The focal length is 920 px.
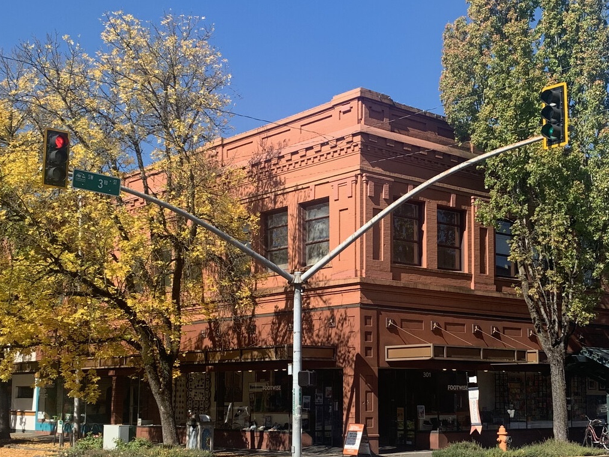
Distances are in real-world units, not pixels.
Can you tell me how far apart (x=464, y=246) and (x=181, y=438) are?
12404 mm

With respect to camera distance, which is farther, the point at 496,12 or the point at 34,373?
the point at 34,373

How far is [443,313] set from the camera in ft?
101

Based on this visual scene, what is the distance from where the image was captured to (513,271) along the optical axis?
3374 cm

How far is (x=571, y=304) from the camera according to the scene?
2787 cm

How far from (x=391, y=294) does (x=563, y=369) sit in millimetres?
5965

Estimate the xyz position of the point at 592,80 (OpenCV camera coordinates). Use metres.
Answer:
(9.12, -4.68, 28.92)

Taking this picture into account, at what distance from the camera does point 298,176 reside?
31593mm

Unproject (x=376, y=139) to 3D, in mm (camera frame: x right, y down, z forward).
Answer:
(2331, -2863, 29637)

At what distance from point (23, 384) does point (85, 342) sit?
75.1 feet

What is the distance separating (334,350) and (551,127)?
1349 centimetres

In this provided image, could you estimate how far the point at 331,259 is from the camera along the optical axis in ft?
85.1

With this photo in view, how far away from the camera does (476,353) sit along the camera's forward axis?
29.1 m

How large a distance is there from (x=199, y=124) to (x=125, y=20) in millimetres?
3795

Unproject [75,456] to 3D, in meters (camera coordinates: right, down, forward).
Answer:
(-6.39, 6.38, 25.93)

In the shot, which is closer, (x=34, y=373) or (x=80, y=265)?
(x=80, y=265)

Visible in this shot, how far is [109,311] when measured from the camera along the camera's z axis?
2789 centimetres

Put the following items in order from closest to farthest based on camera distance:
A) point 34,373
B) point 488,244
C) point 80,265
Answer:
point 80,265, point 488,244, point 34,373

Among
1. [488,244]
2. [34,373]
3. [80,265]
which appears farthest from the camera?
[34,373]

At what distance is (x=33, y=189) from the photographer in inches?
1056

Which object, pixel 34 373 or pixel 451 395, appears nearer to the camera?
pixel 451 395

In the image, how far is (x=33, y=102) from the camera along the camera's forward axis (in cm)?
2877

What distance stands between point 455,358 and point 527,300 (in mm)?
3261
